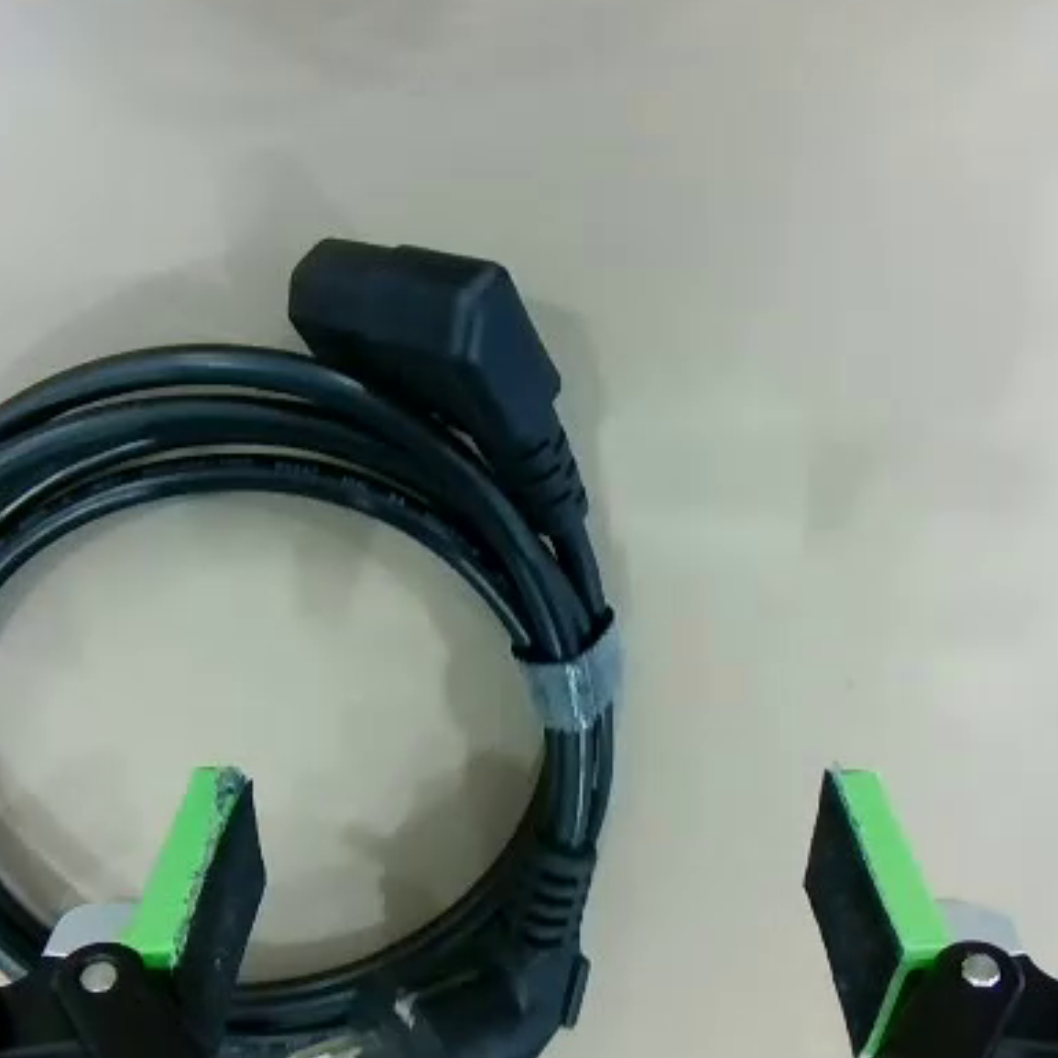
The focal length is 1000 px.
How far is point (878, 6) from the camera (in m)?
0.167
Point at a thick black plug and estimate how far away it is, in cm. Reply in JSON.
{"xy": [430, 325], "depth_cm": 13.5}
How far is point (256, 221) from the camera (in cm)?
16.2
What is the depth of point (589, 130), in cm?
16.7
